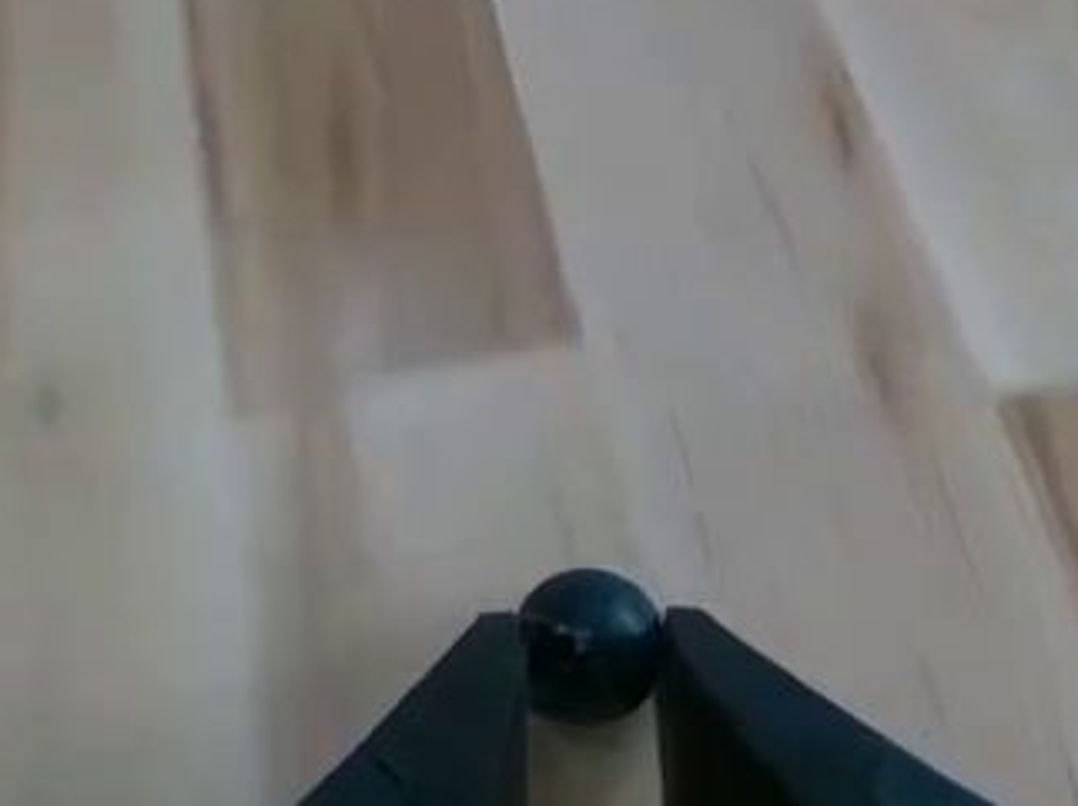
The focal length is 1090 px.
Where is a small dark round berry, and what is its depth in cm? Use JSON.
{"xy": [587, 643], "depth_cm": 10.6}
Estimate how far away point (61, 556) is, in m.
0.128
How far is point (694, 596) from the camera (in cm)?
12.1
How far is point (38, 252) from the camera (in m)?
0.146
